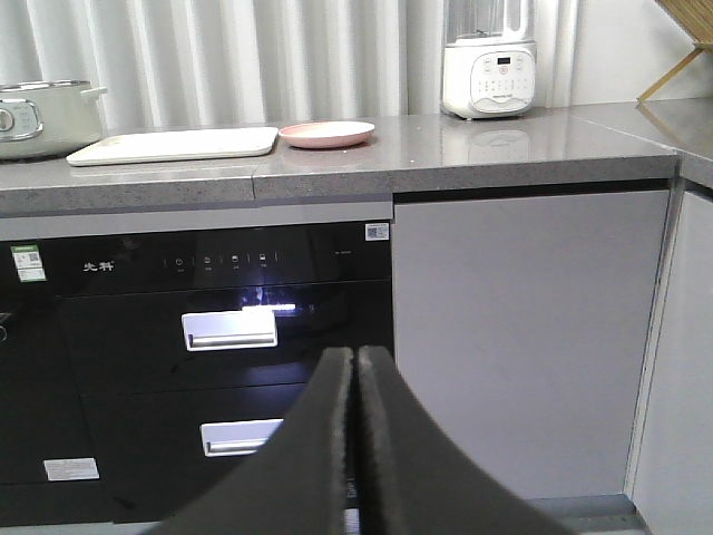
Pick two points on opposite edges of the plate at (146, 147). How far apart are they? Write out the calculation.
Physical span ≈ 38.0 cm
Edge pixels: (75, 152), (274, 139)
Span in pixels = √((274 - 75)² + (152 - 139)²) = 199 px
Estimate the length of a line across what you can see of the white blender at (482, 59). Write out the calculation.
Physical span ≈ 20.8 cm
Edge pixels: (443, 59), (535, 59)
Span in pixels = 535 - 443 = 92 px
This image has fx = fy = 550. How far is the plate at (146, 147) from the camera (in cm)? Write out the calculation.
Distance from the camera = focal length · physical span / span in pixels = 550 · 38.0 / 199 = 105.0 cm
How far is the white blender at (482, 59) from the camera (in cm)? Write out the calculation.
Distance from the camera = focal length · physical span / span in pixels = 550 · 20.8 / 92 = 124.3 cm
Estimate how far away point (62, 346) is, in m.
0.995
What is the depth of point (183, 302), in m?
0.973
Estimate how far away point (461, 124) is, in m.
1.278
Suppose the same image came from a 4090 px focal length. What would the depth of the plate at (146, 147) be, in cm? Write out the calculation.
Distance from the camera = focal length · physical span / span in pixels = 4090 · 38.0 / 199 = 781.0 cm
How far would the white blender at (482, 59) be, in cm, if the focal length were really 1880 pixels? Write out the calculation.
Distance from the camera = focal length · physical span / span in pixels = 1880 · 20.8 / 92 = 425.0 cm
